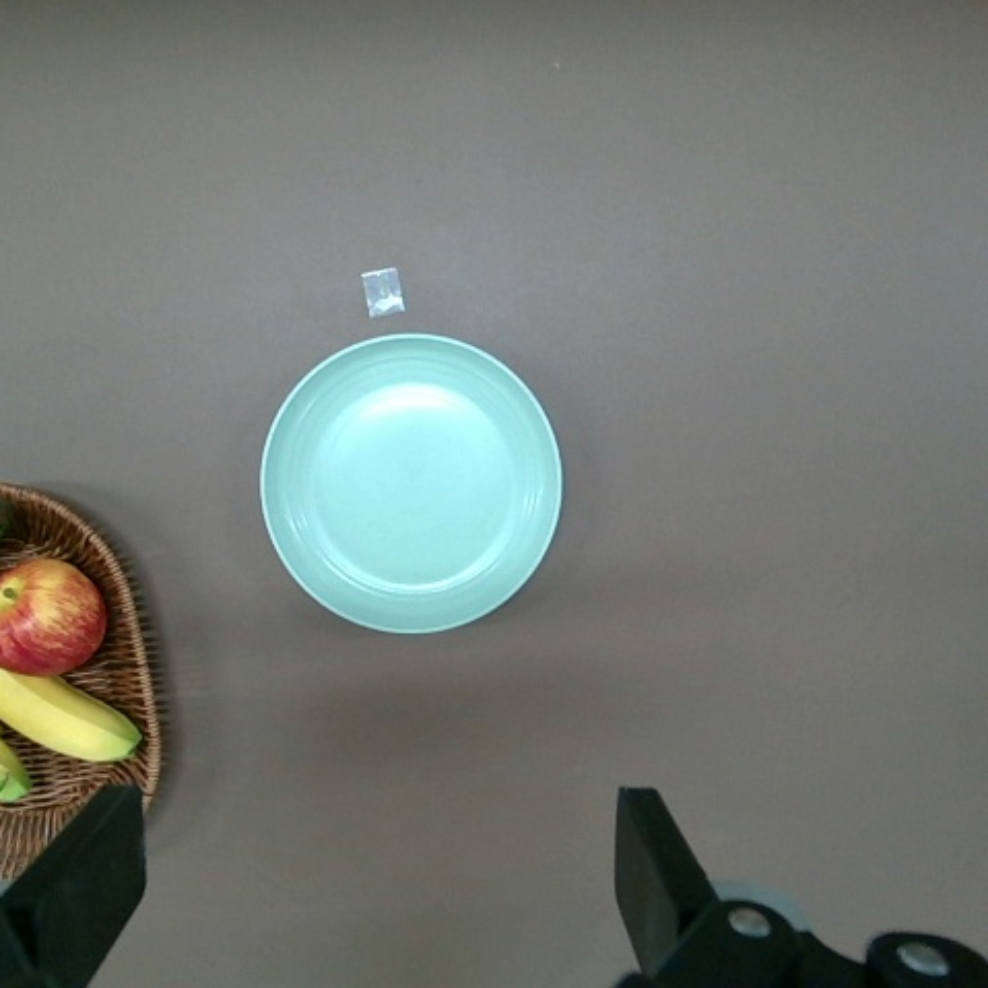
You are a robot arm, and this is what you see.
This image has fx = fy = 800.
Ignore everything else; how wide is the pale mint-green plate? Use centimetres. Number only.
19.5
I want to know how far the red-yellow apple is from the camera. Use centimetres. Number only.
49.3
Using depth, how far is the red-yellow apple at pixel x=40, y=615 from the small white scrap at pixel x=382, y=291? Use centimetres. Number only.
30.0
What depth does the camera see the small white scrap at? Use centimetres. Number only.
53.4
